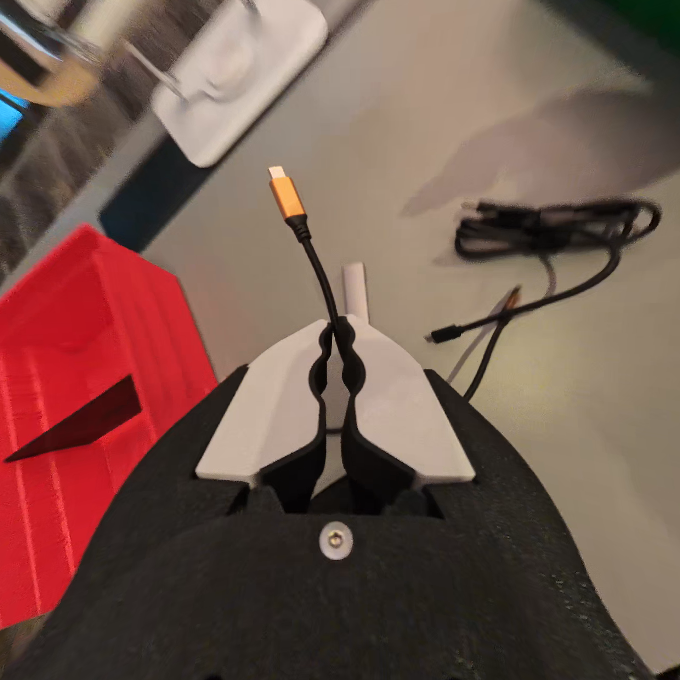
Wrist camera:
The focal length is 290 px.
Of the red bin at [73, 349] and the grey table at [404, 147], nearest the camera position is the grey table.
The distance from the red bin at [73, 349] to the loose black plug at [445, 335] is 46.7 centimetres.
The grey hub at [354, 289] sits 27.8 centimetres from the camera.
